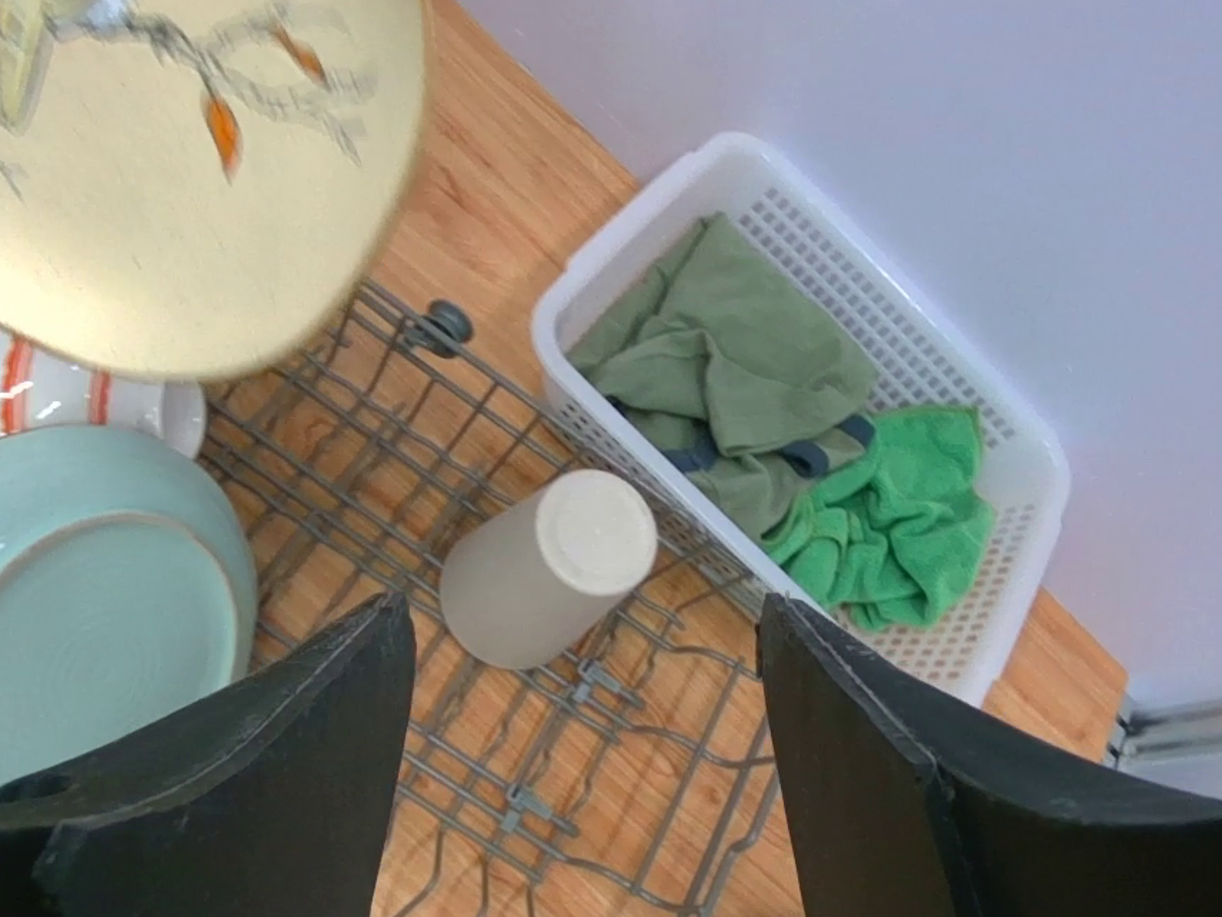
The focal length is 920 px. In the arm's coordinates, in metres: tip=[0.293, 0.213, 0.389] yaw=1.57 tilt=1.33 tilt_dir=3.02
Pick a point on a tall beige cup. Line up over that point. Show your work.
Tall beige cup: pixel (537, 563)
Spot straight below the gripper: (273, 816)
Offset right in the image ≈ 0.083 m
Offset up in the image ≈ 0.101 m
Image right, in the arm's axes = (cos(yaw), sin(yaw)) = (cos(1.57), sin(1.57)) = (0.001, 1.000)
Image up, in the arm's axes = (-sin(yaw), cos(yaw)) = (-1.000, 0.001)
Move = offset right × image right + offset up × image up = 0.083 × (0.001, 1.000) + 0.101 × (-1.000, 0.001) = (-0.101, 0.083) m
Goal = tip + move = (0.293, 0.213) + (-0.101, 0.083) = (0.192, 0.296) m
Distance to move = √((-0.101)² + 0.083²) = 0.131 m
Lined up to begin with (within 0.02 m)? 0.131 ≥ 0.02, so no
